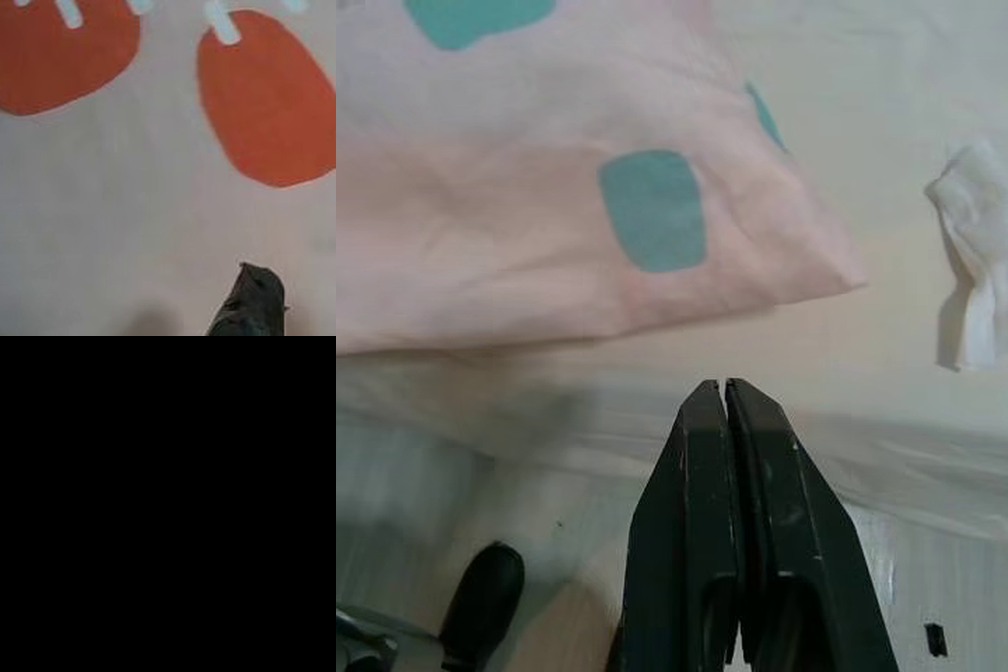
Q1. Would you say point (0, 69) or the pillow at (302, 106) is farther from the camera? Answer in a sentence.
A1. Checking point (0, 69) against the pillow at (302, 106), the farther from the camera turns out to be point (0, 69).

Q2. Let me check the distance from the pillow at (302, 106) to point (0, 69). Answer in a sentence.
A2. As the crow flies, the pillow at (302, 106) to point (0, 69) is 3.5 inches.

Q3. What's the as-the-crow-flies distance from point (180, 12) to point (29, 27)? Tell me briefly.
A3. Straight-line distance, point (180, 12) to point (29, 27): 1.8 inches.

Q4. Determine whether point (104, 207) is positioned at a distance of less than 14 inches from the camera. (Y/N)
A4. Y

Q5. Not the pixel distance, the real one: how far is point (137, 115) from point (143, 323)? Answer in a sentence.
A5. Point (137, 115) and point (143, 323) are 2.2 inches apart.

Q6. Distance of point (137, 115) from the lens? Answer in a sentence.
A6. The depth of point (137, 115) is 7.0 inches.

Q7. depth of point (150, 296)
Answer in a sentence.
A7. Point (150, 296) has a depth from the camera of 6.4 inches.

